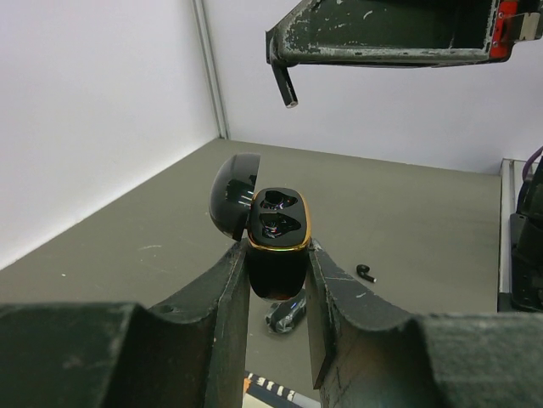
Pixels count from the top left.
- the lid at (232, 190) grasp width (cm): 1.5
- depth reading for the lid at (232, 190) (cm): 11.0
